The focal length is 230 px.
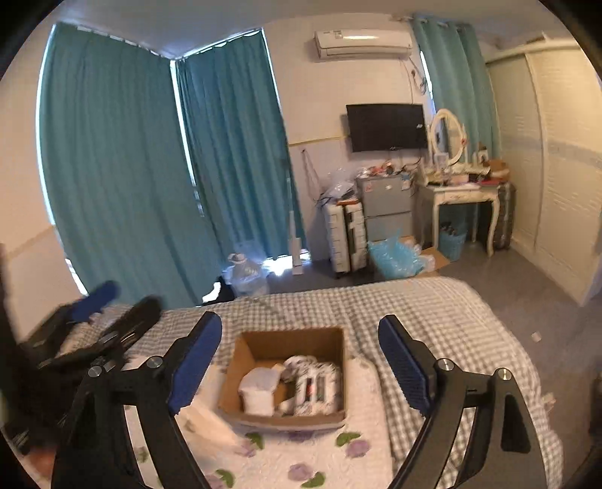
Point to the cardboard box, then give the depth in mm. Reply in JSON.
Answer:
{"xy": [286, 380], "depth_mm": 448}

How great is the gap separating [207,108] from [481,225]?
9.617 feet

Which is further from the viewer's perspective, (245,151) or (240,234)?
(240,234)

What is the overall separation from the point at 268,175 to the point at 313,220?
59.3cm

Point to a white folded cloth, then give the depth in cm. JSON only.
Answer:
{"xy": [257, 391], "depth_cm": 38.1}

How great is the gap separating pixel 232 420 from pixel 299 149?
1987 millimetres

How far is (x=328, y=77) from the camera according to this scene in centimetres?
159.4

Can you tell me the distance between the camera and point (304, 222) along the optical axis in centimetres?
218.3

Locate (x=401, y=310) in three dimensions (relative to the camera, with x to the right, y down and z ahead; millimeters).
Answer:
(271, 156, 564)

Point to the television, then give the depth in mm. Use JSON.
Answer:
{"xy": [385, 126], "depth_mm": 1684}

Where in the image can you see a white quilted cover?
(301, 455)

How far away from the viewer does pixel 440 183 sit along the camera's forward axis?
1616mm

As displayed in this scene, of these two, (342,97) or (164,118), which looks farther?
(342,97)

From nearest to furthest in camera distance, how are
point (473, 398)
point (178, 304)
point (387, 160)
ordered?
point (473, 398)
point (178, 304)
point (387, 160)

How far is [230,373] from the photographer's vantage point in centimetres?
38.6

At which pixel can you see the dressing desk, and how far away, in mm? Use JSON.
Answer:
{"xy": [460, 199], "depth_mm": 1529}

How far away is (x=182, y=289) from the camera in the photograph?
160.5cm

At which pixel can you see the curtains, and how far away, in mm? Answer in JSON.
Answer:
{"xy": [124, 158], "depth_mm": 1064}

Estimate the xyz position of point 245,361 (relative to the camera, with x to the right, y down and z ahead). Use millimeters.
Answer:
(-118, 240, 460)

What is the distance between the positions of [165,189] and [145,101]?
2.470 ft

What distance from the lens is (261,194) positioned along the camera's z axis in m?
2.10

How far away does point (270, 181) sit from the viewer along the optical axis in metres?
2.08

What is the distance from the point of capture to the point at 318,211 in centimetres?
212.2
